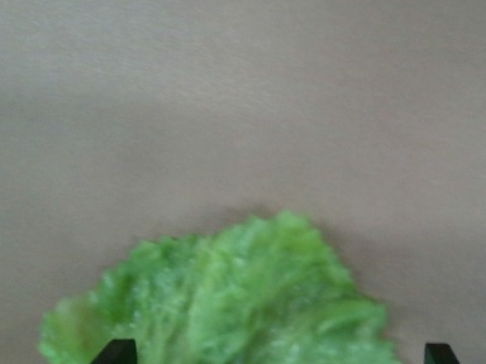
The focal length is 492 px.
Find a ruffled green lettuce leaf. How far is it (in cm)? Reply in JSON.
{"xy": [244, 339], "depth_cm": 16.9}
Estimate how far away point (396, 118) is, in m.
0.18
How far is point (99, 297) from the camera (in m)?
0.18
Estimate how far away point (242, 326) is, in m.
0.17
